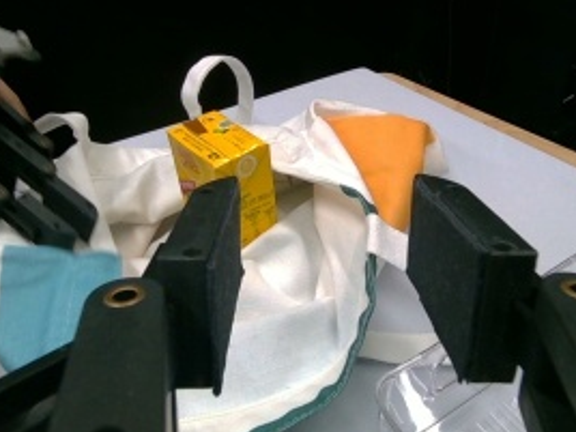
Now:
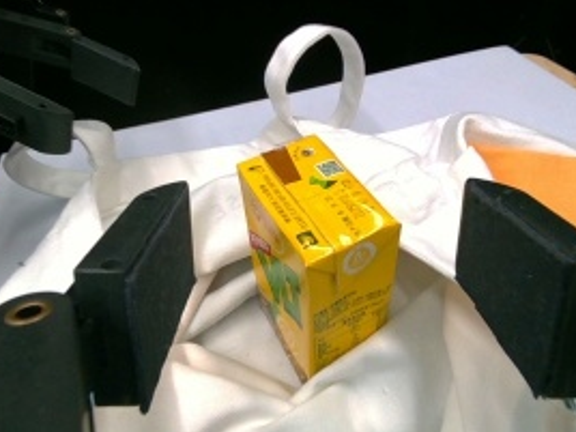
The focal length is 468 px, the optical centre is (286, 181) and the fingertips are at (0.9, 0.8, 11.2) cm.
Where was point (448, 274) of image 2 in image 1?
[313, 181]
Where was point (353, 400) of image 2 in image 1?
[263, 268]
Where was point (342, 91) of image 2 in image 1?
[239, 101]
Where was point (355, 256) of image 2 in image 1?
[244, 164]
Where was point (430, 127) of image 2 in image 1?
[300, 115]
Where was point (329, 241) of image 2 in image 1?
[227, 156]
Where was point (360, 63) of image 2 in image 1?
[248, 80]
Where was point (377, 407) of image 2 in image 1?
[279, 270]
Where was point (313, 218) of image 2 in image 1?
[217, 147]
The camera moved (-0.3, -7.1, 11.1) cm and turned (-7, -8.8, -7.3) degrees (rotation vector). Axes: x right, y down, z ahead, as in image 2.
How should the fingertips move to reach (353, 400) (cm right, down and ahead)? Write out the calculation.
Match in image 1: (263, 268)
Lens distortion: small
Corrected for the turn = (263, 268) rotated by (7, 8.8, 7.3) degrees = (328, 211)
Disparity in y = 211 − 400 = -189 px
Pixels from centre = 211 − 181 = 30 px
Depth = (focal length × move down − pixels from centre × move ahead) / disparity = (468 × (-7.1) − 30 × 11.1) / (-189) = (-3322.8 − 333) / (-189) = -3655.8 / (-189) = 19.3 cm
Right of the camera = (x − centre x) × depth / focal length = (353 − 286) × 19.3 / 468 = 2.8 cm
Down from the camera = (y − centre y) × depth / focal length = (400 − 181) × 19.3 / 468 = 9.0 cm
From the fingertips = (right, down, depth) − fingertips = (2.8, 9.0, 19.3) − (0.9, 0.8, 11.2) = (1.9, 8.2, 8.1) cm
Between the fingers? no
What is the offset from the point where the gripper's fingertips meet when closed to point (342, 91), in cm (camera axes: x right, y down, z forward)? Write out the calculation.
Match in image 1: (239, 101)
Lens distortion: small
Corrected for the turn = (239, 101) rotated by (7, 8.8, 7.3) degrees = (325, 40)
Disparity in y = 40 − 91 = -51 px
Pixels from centre = 40 − 181 = -141 px
Depth = (focal length × move down − pixels from centre × move ahead) / disparity = (468 × (-7.1) − (-141) × 11.1) / (-51) = (-3322.8 − (-1565.1)) / (-51) = -1757.7 / (-51) = 34.5 cm
Right of the camera = (x − centre x) × depth / focal length = (342 − 286) × 34.5 / 468 = 4.1 cm
Down from the camera = (y − centre y) × depth / focal length = (91 − 181) × 34.5 / 468 = -6.6 cm
From the fingertips = (right, down, depth) − fingertips = (4.1, -6.6, 34.5) − (0.9, 0.8, 11.2) = (3.2, -7.4, 23.3) cm
Between the fingers? no
